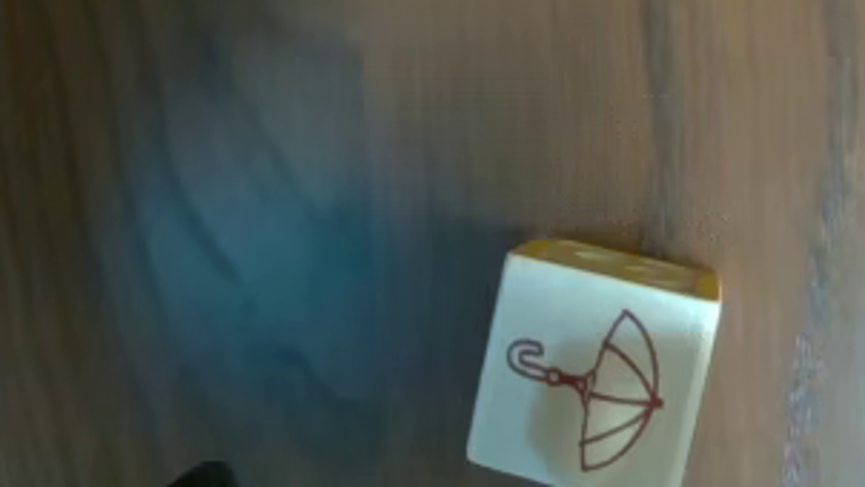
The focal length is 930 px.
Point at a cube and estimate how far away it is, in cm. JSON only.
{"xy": [608, 316], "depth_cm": 12.3}
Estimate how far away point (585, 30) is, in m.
0.152
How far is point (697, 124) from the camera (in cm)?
14.9
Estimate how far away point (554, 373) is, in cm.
12.5
